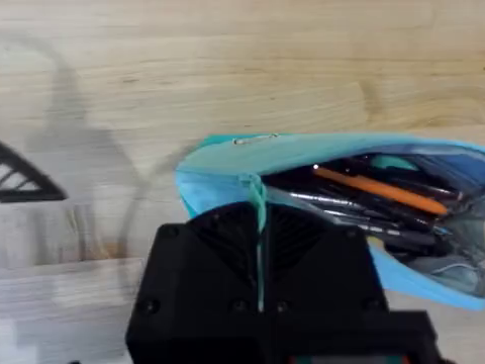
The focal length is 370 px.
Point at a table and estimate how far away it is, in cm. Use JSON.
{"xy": [231, 70], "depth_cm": 31.6}
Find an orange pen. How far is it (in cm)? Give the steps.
Pixel: (380, 190)
Opposite edges: (318, 168), (446, 210)
Size in the image = √((446 − 318)² + (210 − 168)²) = 135 px
True size ≈ 10.3 cm
Depth = focal length × true size / size in the image = 370 × 10.3 / 135 = 28.2 cm
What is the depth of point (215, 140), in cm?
30.4
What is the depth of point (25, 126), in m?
0.300
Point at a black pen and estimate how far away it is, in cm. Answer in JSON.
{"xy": [354, 206], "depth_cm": 26.9}
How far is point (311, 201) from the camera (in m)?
0.265
